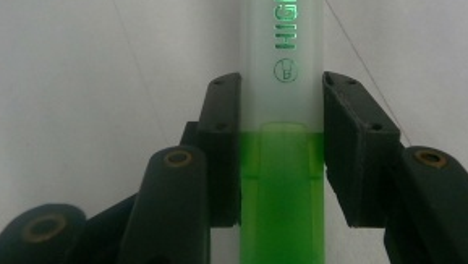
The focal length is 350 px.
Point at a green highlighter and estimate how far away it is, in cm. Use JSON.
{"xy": [282, 225], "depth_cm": 8.0}
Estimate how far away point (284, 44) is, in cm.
8.7
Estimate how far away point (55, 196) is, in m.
0.145
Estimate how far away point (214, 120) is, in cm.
7.7
